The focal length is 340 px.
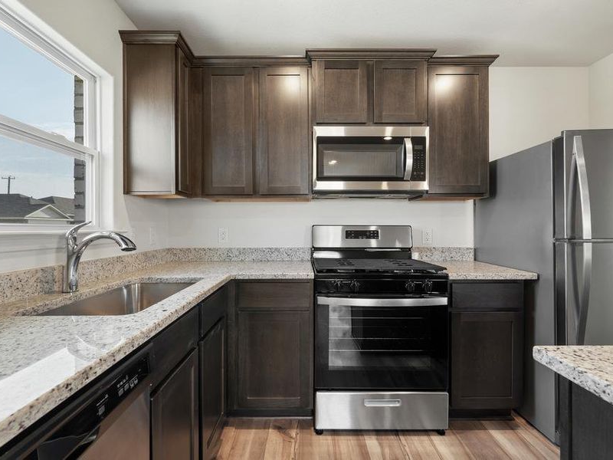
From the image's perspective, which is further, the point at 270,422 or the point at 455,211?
the point at 455,211

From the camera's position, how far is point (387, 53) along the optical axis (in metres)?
2.32

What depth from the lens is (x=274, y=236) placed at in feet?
9.01

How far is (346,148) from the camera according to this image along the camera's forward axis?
2.35 meters

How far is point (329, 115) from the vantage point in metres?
2.35

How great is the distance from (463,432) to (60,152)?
106 inches

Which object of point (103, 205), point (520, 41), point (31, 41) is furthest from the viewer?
point (520, 41)

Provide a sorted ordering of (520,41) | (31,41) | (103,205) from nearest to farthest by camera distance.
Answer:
(31,41)
(103,205)
(520,41)

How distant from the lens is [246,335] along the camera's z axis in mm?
2071

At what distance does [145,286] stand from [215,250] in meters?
0.89

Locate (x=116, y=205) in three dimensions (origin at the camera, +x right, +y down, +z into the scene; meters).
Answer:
(-1.13, -0.15, 2.03)

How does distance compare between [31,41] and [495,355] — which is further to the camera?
[495,355]

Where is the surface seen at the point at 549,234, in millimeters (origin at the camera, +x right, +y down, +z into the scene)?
(1364, 24, 1938)

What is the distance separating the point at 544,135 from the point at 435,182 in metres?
1.17

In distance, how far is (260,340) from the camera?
2.07 m

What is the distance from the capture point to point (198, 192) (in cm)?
240

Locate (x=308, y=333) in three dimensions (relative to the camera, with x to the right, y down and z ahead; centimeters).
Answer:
(1, 63, 207)

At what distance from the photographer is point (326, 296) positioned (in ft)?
6.68

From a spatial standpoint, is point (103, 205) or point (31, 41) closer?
point (31, 41)

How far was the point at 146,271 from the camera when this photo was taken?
2.12m

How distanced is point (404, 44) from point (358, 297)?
5.96ft

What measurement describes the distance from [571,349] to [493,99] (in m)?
2.65

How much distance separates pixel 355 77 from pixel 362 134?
1.31 feet
